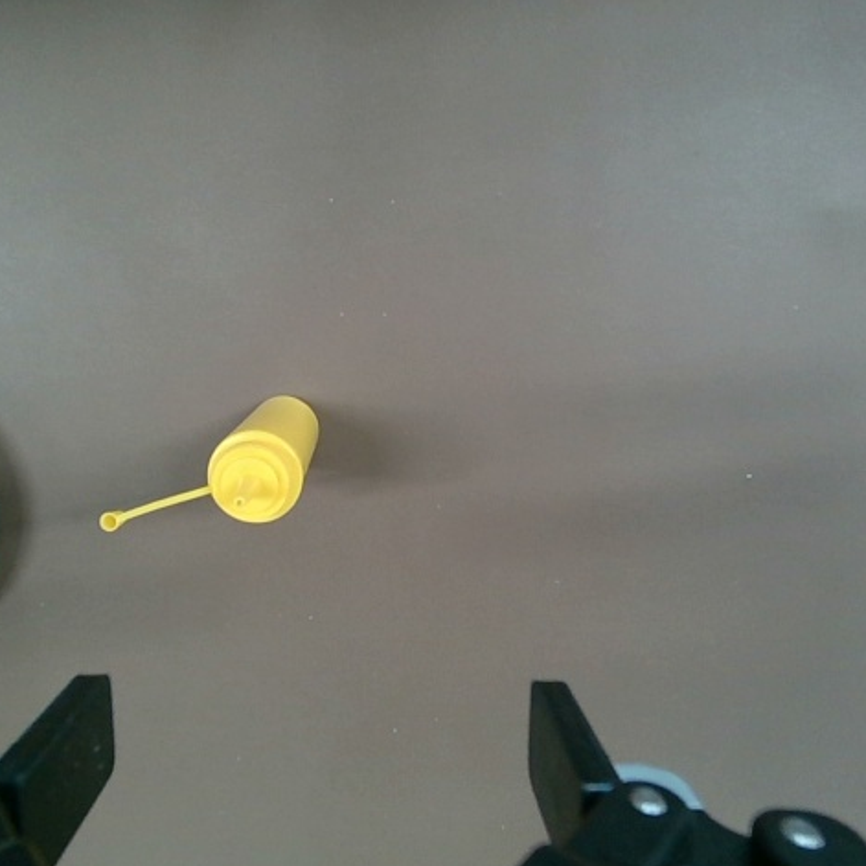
vertical distance from gripper axis to the yellow squeeze bottle at column 256, row 469 (gripper frame)? Use centimeters. Approximately 2.3 cm up.
How much farther forward along the gripper's axis is the yellow squeeze bottle at column 256, row 469 than the fingertips? Use centimeters. 18.4 cm in the pointing direction.
How far do the fingertips need to slide left or right to match up with the yellow squeeze bottle at column 256, row 469? Use centimeters. Probably 4.4 cm to the left.
